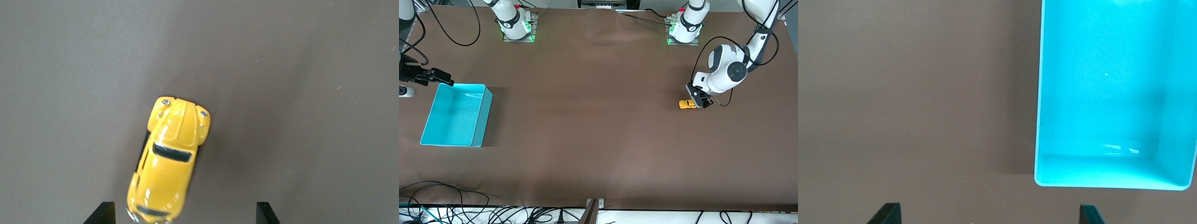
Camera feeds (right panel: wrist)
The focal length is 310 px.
From the viewpoint of this photo, the bin at (x=1189, y=69) is 46 centimetres away.
To line the gripper up with the bin at (x=1189, y=69) in its own frame, it must move 7 centimetres up.
For the fingers to line up with the bin at (x=1189, y=69), the hand should shift 28 centimetres right.
